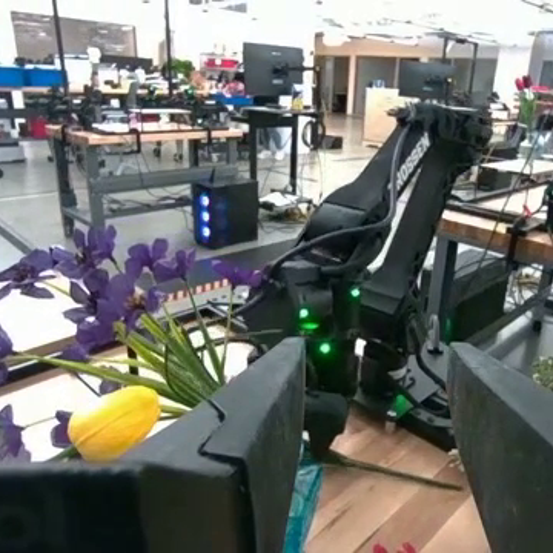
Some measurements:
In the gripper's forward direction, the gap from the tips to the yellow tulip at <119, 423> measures 18.9 cm.
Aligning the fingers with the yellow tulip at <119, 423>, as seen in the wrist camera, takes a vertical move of 15.3 cm down.
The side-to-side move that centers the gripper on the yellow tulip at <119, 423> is 16.1 cm left.
